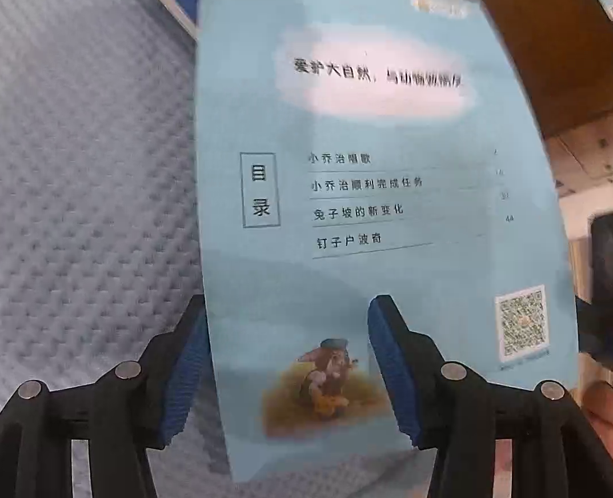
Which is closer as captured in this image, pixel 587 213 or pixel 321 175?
pixel 321 175

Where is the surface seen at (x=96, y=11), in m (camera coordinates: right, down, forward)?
(-0.087, -0.095, 0.100)

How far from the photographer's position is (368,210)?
139 millimetres

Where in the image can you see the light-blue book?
(368, 186)

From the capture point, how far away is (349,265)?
0.133 meters

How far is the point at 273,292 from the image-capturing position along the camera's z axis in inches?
4.83

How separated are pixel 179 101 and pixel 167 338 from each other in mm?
91

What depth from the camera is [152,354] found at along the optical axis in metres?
0.080

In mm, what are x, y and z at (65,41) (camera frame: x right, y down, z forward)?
(-92, -77, 93)

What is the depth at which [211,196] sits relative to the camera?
0.385 ft

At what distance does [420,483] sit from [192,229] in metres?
0.210

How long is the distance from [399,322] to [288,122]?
8.4cm

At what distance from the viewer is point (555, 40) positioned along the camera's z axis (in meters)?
0.391

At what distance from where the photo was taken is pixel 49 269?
0.089 metres

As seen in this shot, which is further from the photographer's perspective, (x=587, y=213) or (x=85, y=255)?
(x=587, y=213)

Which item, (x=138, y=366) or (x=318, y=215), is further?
(x=318, y=215)

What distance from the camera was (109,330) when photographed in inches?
3.91

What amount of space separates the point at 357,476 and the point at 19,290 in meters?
0.172
